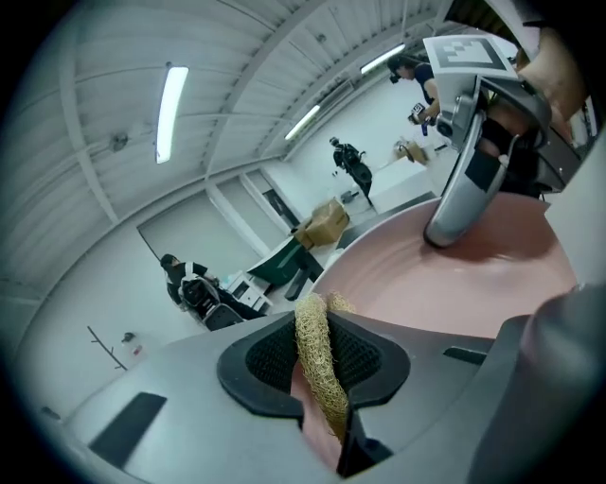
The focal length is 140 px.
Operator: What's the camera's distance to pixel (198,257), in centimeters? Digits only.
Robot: 221.3
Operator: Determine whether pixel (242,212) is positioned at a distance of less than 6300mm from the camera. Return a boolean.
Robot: True
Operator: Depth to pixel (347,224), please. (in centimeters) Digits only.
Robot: 304.2
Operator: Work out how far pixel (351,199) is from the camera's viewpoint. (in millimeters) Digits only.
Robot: 4662
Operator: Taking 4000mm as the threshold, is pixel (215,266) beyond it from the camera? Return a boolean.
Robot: False
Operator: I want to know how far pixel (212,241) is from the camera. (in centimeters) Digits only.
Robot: 250.3
